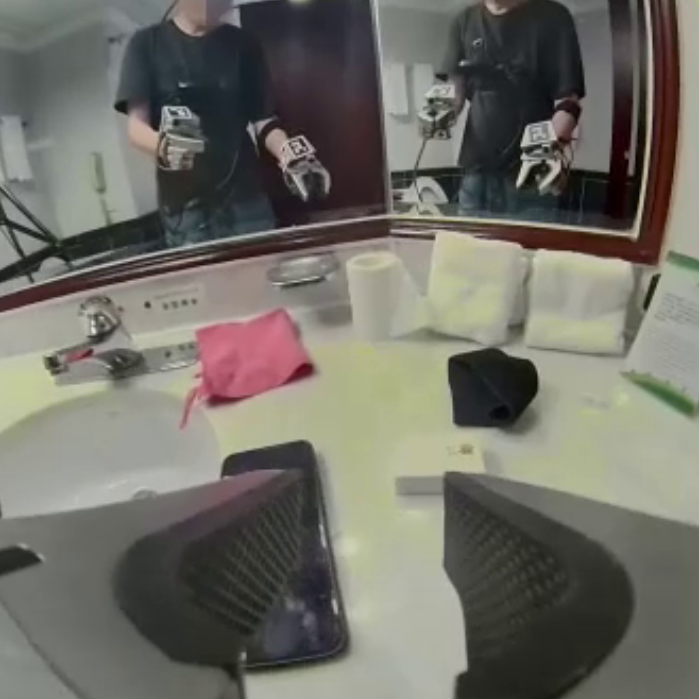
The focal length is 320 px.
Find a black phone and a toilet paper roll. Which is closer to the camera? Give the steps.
Black phone: pixel (315, 600), depth ~ 15.1 cm
Toilet paper roll: pixel (385, 302), depth ~ 40.5 cm
Compare the depths: 15.1 < 40.5
Closer to the camera: black phone
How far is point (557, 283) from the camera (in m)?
0.367
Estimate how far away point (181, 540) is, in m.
0.055
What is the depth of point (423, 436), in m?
0.276
